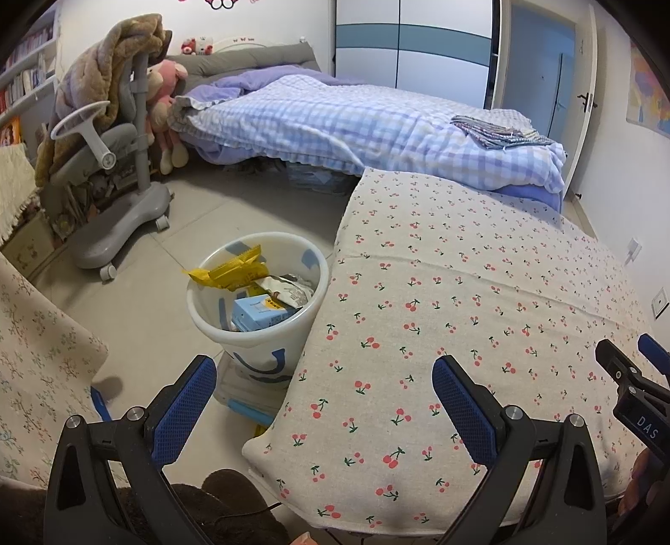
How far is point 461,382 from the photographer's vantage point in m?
0.076

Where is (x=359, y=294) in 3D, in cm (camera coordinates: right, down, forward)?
(2.7, 2.4, 28.8)

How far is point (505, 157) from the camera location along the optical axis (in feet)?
1.405

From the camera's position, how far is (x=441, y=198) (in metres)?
0.452

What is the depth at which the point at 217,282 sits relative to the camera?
30.6cm

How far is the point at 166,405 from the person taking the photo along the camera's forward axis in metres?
0.059

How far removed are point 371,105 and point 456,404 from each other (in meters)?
0.784

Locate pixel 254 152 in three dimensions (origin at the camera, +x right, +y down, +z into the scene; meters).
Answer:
(-0.320, -0.484, 0.940)

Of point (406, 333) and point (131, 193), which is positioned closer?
point (406, 333)

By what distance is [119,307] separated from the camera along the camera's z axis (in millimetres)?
613

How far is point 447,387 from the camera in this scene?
82 millimetres

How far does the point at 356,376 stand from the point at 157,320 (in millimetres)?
644

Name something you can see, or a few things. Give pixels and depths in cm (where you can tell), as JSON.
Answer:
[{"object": "white bin", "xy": [254, 336], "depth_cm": 24.8}, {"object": "wardrobe", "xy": [410, 40]}, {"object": "blue carton", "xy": [260, 315], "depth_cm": 29.8}, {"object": "bed", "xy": [334, 120], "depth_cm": 66.9}]

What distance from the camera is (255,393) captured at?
0.378 meters

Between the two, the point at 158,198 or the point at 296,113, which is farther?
the point at 158,198

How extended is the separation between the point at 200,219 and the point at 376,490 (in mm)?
1057

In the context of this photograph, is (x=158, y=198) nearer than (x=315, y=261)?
No

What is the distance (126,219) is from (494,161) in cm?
119.6
